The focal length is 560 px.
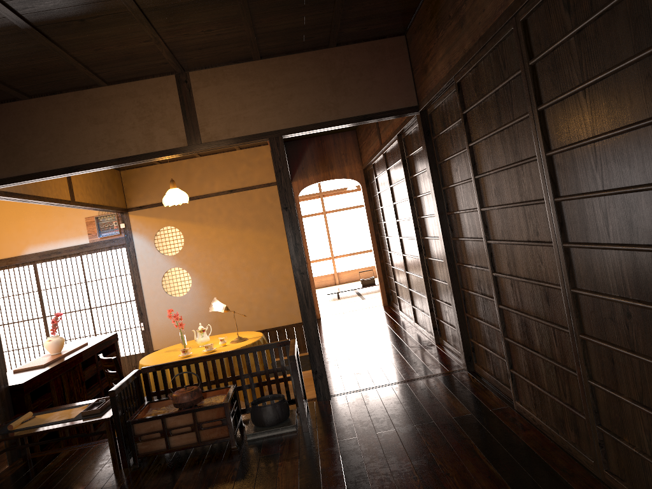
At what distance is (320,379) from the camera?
13.9 ft

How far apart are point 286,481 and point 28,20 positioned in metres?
2.75

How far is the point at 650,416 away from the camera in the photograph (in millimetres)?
1960

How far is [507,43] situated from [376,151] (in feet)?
13.3

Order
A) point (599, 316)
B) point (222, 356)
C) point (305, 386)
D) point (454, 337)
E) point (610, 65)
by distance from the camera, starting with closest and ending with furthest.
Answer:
point (610, 65)
point (599, 316)
point (222, 356)
point (454, 337)
point (305, 386)

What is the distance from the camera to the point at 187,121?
13.8 feet

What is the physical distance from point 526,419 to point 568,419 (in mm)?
542

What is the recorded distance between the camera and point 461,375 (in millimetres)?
4205

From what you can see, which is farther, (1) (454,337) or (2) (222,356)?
(1) (454,337)

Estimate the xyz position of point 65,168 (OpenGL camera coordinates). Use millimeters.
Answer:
(-1914, 440, -4153)

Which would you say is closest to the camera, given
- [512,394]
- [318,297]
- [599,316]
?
[599,316]

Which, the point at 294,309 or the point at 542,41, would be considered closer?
the point at 542,41

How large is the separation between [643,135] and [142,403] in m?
3.63

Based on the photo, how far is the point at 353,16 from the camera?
12.3 ft

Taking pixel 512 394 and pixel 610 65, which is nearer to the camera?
pixel 610 65

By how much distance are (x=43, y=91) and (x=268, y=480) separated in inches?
122

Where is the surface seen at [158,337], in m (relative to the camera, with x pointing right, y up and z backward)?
(-2.37, -1.56, -8.01)

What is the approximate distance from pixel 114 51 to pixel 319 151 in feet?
15.5

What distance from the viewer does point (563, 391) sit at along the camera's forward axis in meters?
2.65

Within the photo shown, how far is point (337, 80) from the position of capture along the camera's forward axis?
4258mm

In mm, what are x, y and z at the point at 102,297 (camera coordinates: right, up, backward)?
(-3870, -1205, -9788)

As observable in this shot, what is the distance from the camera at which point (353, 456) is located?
3.10m

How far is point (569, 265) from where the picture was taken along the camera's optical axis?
7.69ft
